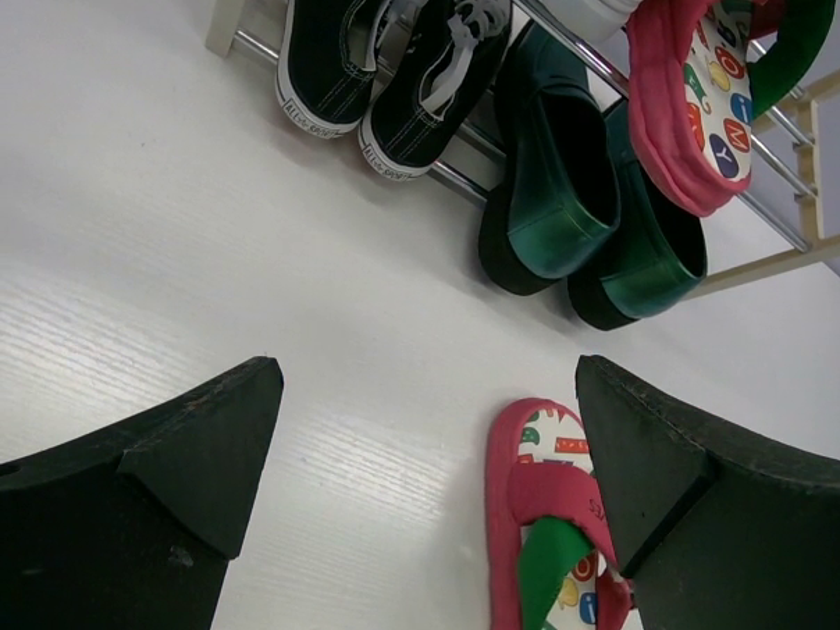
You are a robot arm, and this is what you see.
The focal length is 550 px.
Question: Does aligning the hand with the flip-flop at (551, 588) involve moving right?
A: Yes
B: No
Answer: A: Yes

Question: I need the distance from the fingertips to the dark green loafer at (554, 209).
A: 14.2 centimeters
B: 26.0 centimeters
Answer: B: 26.0 centimeters

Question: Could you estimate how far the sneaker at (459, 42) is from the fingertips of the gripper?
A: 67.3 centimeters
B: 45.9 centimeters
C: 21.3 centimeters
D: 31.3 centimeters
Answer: D: 31.3 centimeters

